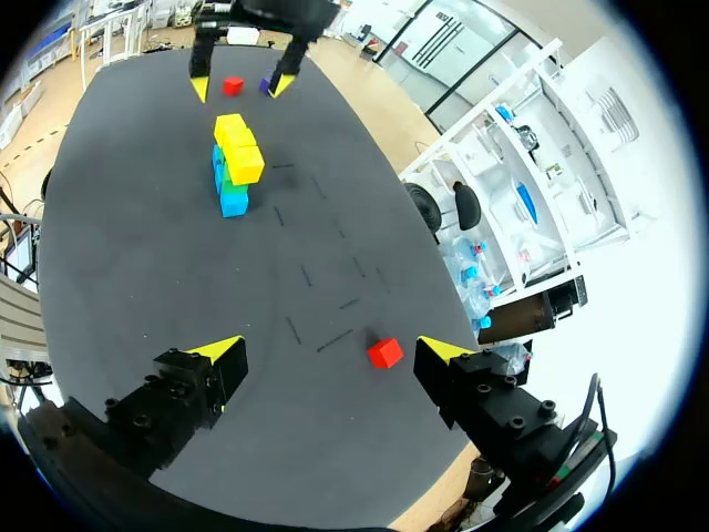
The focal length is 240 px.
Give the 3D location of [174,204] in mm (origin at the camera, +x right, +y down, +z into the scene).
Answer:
(-212, -70, 241)

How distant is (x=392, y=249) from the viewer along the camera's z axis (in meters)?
0.39

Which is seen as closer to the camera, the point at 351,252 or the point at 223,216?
the point at 223,216

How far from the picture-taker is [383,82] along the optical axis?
2.52 metres

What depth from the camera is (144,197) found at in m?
0.22

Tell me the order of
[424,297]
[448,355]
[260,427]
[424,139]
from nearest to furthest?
[448,355] < [260,427] < [424,297] < [424,139]

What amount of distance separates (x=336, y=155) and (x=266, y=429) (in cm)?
44.5

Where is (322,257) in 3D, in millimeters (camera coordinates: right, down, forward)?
(-23, -1, 320)

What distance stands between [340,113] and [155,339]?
21.95 inches

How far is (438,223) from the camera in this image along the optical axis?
1171 mm

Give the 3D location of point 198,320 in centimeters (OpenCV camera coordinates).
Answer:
(-15.3, 6.8, 21.6)

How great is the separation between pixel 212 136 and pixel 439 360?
15.94 inches

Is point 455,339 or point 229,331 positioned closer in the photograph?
point 229,331

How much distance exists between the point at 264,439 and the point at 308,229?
11.02 inches

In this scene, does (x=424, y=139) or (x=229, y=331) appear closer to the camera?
(x=229, y=331)

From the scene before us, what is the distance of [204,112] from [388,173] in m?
0.39

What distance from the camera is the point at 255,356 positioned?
0.764 feet

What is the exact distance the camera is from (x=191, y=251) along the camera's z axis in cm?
23.7

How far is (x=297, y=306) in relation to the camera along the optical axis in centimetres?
27.8

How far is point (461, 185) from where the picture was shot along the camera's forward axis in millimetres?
1100

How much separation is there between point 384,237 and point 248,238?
222mm

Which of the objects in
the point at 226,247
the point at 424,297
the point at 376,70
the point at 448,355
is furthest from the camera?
the point at 376,70

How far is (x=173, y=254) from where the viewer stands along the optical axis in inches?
8.83
